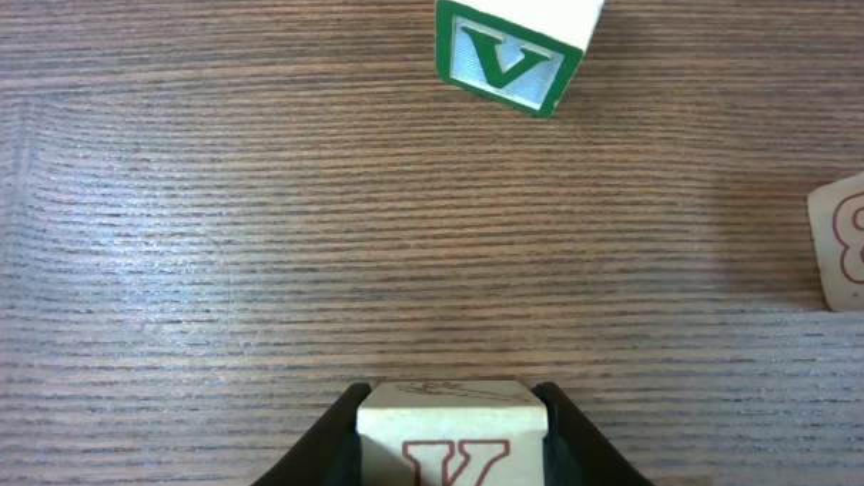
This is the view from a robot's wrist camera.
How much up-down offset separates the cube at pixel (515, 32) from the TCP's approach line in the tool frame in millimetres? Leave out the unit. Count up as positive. 70
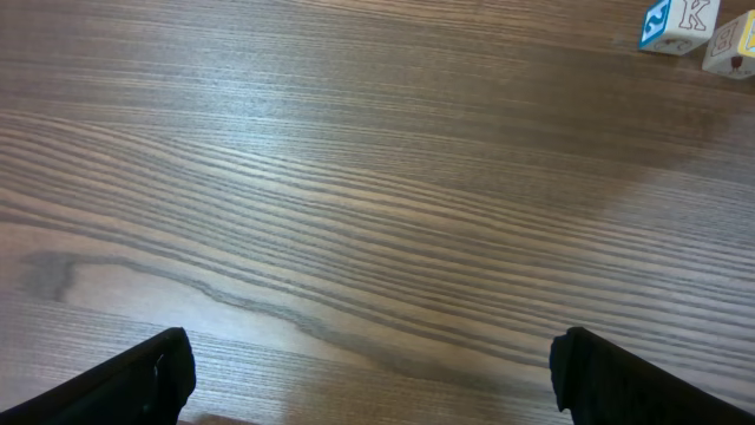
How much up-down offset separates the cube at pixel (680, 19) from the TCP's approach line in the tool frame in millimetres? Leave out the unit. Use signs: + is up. 77
